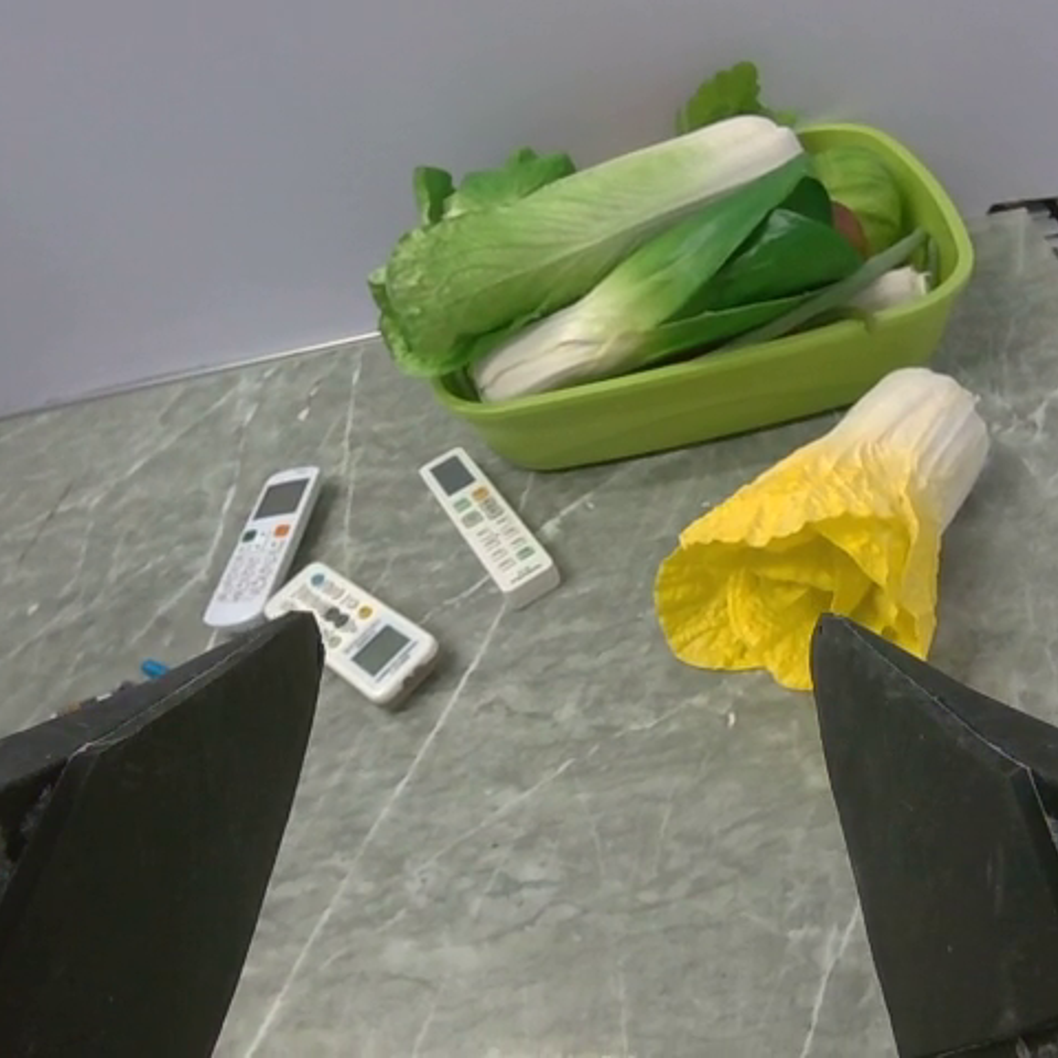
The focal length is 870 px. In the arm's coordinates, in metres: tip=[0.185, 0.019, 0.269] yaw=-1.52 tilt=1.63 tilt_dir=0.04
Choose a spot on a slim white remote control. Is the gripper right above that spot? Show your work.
Slim white remote control: pixel (510, 549)
Going straight down, the gripper lands at: (770, 1025)
Offset right in the image ≈ -0.122 m
Offset up in the image ≈ 0.263 m
Image right, in the arm's axes = (cos(yaw), sin(yaw)) = (cos(-1.52), sin(-1.52)) = (0.051, -0.999)
Image up, in the arm's axes = (-sin(yaw), cos(yaw)) = (0.999, 0.051)
Move = offset right × image right + offset up × image up = -0.122 × (0.051, -0.999) + 0.263 × (0.999, 0.051) = (0.257, 0.135) m
Goal = tip + move = (0.185, 0.019) + (0.257, 0.135) = (0.442, 0.154) m
Length of the move = √(0.257² + 0.135²) = 0.290 m
Lined up (within 0.02 m)? 0.290 ≥ 0.02, so no
